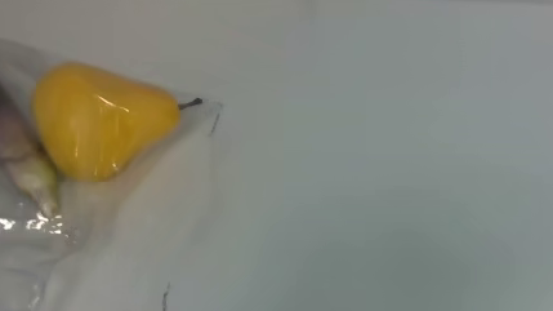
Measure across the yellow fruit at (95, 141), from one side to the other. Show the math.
True size ≈ 7.3 cm
Edge pixels: (83, 179), (117, 74)
Size in pixels = √((117 − 83)² + (179 − 74)²) = 110 px
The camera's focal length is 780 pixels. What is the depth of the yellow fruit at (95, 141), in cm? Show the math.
Distance from the camera = focal length × true size / size in pixels = 780 × 7.3 / 110 = 51.8 cm
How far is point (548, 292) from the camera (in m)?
0.483
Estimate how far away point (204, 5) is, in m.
0.681
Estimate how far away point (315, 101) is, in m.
0.598
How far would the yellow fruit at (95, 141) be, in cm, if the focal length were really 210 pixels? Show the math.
Distance from the camera = focal length × true size / size in pixels = 210 × 7.3 / 110 = 13.9 cm
